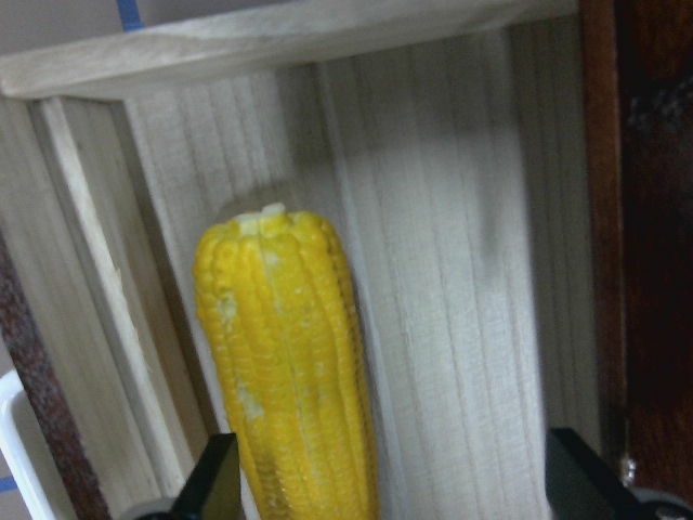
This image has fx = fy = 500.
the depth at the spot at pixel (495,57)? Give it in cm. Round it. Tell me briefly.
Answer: Close to 18 cm.
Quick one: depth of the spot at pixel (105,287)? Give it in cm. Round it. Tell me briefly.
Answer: It's 15 cm away.
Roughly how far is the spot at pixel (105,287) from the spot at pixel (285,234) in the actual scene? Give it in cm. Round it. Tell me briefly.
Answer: About 6 cm, straight-line.
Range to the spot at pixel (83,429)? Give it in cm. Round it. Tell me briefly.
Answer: It's roughly 13 cm from the lens.
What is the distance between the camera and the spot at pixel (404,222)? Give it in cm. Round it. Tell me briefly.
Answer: It's about 20 cm away.
